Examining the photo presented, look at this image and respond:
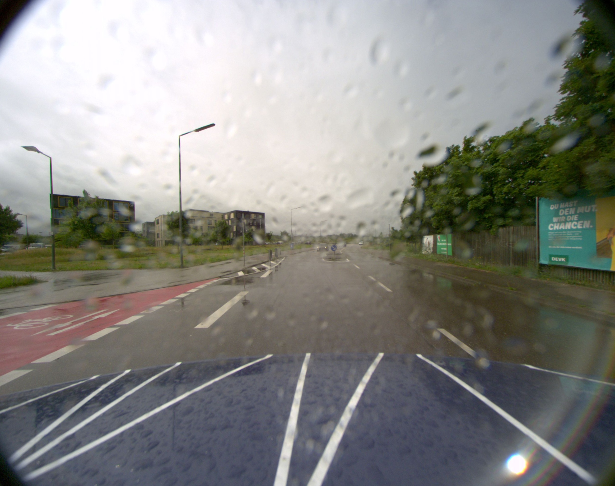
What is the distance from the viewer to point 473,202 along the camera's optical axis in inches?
439

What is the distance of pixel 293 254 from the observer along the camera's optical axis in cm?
2877

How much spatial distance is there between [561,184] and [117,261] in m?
29.4

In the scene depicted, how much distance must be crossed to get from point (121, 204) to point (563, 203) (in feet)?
311

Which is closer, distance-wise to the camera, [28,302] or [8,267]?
[28,302]

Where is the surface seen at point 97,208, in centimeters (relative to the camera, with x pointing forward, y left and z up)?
(2214, 2163, 376)

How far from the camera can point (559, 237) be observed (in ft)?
24.4

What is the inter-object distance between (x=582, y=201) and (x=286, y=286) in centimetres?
999

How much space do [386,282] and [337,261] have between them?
9.55 meters

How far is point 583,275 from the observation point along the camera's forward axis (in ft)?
22.6

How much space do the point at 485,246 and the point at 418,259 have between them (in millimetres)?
5787

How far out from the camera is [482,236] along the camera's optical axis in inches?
456

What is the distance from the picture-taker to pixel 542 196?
7.22m

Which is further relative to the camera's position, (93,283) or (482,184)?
(482,184)

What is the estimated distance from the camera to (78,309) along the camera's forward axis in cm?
598

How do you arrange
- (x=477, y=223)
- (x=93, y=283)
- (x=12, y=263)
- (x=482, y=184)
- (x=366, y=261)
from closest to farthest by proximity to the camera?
(x=93, y=283), (x=482, y=184), (x=477, y=223), (x=366, y=261), (x=12, y=263)

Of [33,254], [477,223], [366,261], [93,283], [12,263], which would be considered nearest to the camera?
[93,283]

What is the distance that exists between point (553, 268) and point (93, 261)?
31.6 m

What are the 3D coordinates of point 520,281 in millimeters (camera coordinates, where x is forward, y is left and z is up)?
(8034, -7893, -1328)

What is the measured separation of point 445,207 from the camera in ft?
41.5

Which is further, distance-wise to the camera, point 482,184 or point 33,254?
point 33,254

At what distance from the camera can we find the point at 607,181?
425 cm

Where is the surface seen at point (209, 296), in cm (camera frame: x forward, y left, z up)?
(700, 320, -165)
